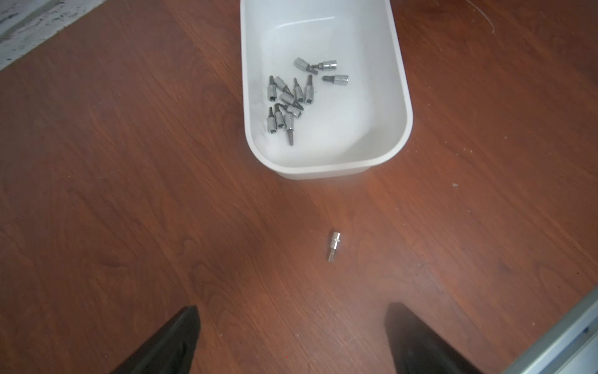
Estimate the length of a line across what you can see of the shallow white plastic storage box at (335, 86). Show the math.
Physical size: about 17.0 cm
Endpoints: (243, 90), (406, 84)
Size in pixels = sqrt((406 - 243)^2 + (90 - 84)^2) = 163 px
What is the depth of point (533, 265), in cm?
22.9
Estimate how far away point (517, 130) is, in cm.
26.0
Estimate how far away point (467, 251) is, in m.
0.238
